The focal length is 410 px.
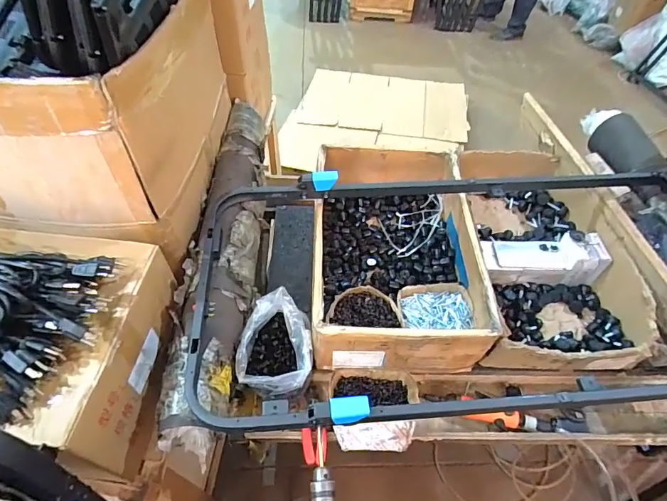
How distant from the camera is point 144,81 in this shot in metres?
0.611

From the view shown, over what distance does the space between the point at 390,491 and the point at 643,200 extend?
111.8cm

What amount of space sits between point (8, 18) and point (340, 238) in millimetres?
748

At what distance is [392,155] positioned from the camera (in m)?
1.049

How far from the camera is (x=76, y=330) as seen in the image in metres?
0.576

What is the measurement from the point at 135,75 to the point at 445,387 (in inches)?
32.44

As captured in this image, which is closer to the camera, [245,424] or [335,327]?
[245,424]

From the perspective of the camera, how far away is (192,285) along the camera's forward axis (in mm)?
758

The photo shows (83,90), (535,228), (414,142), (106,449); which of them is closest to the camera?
(83,90)

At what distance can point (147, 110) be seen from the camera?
24.81 inches

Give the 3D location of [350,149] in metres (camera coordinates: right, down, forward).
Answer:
(0.043, -0.260, 1.047)

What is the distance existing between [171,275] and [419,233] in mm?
603

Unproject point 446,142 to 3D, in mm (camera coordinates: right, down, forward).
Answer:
(638, -606, 2280)

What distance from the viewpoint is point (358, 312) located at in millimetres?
869

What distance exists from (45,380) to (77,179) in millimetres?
305

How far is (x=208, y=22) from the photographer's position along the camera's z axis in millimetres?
889

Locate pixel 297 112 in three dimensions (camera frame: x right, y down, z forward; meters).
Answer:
(-0.209, -0.799, 2.354)

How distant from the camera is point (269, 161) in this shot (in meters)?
1.628

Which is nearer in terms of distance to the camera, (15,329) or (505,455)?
(15,329)

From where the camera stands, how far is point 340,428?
74.7 cm

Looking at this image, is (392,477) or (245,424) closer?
(245,424)

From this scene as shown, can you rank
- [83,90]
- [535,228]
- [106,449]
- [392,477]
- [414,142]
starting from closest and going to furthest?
[83,90] < [106,449] < [535,228] < [392,477] < [414,142]

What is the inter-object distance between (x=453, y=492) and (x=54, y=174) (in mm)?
1404
